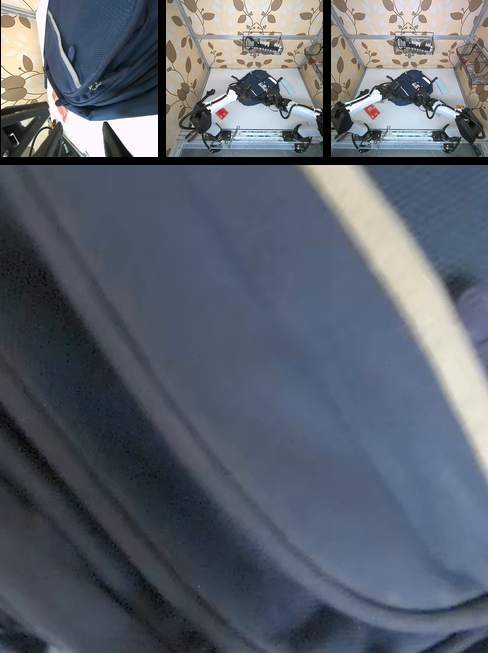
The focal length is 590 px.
| pixel (300, 367) camera distance | 0.104m |
| pixel (248, 200) camera distance | 0.099m |
| pixel (468, 291) camera distance | 0.108m |
| pixel (214, 219) camera distance | 0.098m |
